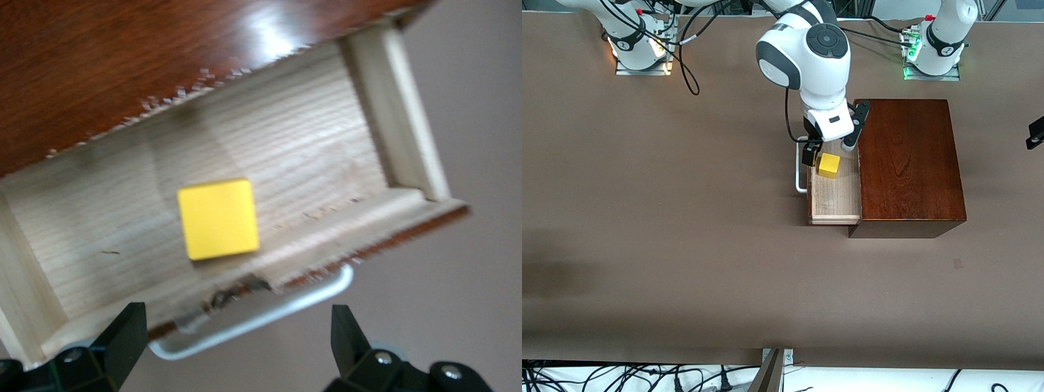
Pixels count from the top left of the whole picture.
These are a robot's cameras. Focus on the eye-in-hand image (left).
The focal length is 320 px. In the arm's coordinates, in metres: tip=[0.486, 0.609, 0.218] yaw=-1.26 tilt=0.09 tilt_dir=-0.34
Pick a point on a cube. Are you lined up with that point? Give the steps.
Cube: pixel (218, 219)
Going straight down, the gripper lands at: (242, 281)
Gap right in the image: about -0.016 m
Gap up in the image: about 0.042 m
Image right, in the arm's axes = (cos(yaw), sin(yaw)) = (cos(-1.26), sin(-1.26)) = (0.306, -0.952)
Image up, in the arm's axes = (-sin(yaw), cos(yaw)) = (0.952, 0.306)
Move = gap right * image right + gap up * image up = -0.016 * (0.306, -0.952) + 0.042 * (0.952, 0.306) = (0.035, 0.028) m
New position = tip + move = (0.486, 0.609) + (0.035, 0.028) = (0.521, 0.637) m
Length of the move = sqrt(0.035^2 + 0.028^2) = 0.045 m
Lined up (within 0.02 m)? 0.045 >= 0.02, so no
